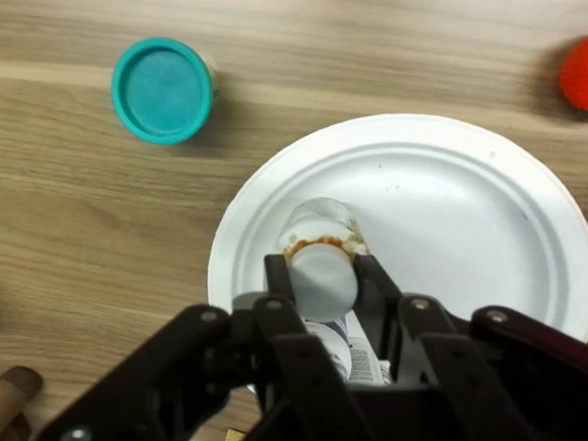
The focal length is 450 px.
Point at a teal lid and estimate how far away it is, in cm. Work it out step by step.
Location: (160, 84)
Endpoints: (162, 38), (162, 144)
Apparent size = 144 - 38 = 106 px
Physical size ≈ 5.0 cm
Distance = focal length × physical size / apparent size = 450 × 5.0 / 106 = 21.2 cm
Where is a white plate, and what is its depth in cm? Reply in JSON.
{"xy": [465, 210], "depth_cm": 26.2}
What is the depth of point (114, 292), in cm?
32.4
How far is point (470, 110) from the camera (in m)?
0.248
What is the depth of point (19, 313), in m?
0.345
